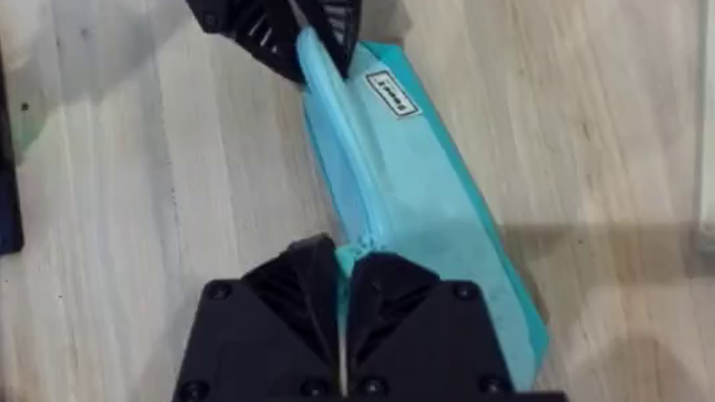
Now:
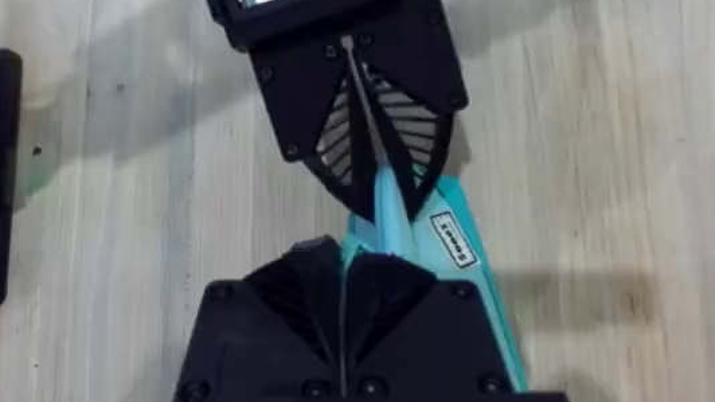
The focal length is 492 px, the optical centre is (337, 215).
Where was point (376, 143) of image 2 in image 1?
[292, 3]
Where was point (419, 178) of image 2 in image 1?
[340, 32]
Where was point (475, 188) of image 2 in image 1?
[417, 51]
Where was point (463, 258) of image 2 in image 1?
[402, 108]
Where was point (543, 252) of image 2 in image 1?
[493, 98]
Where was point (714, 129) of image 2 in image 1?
out of view
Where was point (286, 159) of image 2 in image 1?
[206, 30]
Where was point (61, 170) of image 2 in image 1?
[48, 118]
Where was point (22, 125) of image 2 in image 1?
[8, 87]
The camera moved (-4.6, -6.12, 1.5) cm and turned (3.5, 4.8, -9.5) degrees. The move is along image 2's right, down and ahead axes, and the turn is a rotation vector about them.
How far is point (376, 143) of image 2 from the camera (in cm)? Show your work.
Same point in image 1: (292, 3)
Lens distortion: small
Corrected for the turn = (292, 3) rotated by (-3.5, -4.8, 9.5) degrees = (285, 28)
Disparity in y = 28 - 143 = -115 px
Pixels from centre = 28 - 215 = -187 px
Depth = (focal length * move down - pixels from centre * move ahead) / disparity = (492 * (-6.12) - (-187) * 1.5) / (-115) = (-3011.04 - (-280.5)) / (-115) = -2730.54 / (-115) = 23.7 cm
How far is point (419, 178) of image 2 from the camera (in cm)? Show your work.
Same point in image 1: (340, 32)
Lens distortion: small
Corrected for the turn = (340, 32) rotated by (-3.5, -4.8, 9.5) degrees = (326, 65)
Disparity in y = 65 - 178 = -113 px
Pixels from centre = 65 - 215 = -150 px
Depth = (focal length * move down - pixels from centre * move ahead) / disparity = (492 * (-6.12) - (-150) * 1.5) / (-113) = (-3011.04 - (-225)) / (-113) = -2786.04 / (-113) = 24.7 cm
